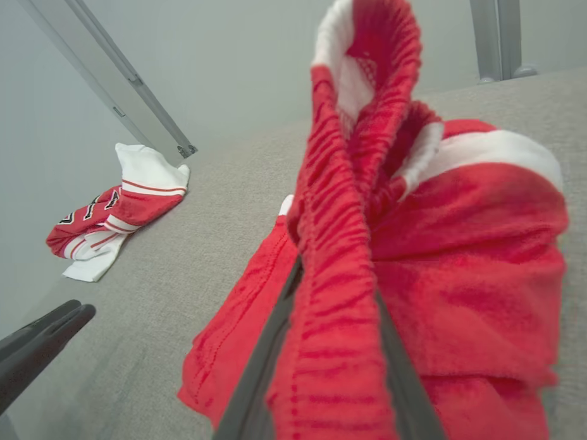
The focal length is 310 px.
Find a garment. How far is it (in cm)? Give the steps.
Position in the image: (88, 236)
Edges: (70, 277), (161, 155)
Apparent size = sqrt((161 - 70)^2 + (277 - 155)^2) = 152 px
Real size ≈ 21.3 cm
Depth = focal length * real size / apparent size = 310 * 21.3 / 152 = 43.4 cm
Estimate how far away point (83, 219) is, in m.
0.425
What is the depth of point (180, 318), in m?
0.250
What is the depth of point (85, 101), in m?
0.910
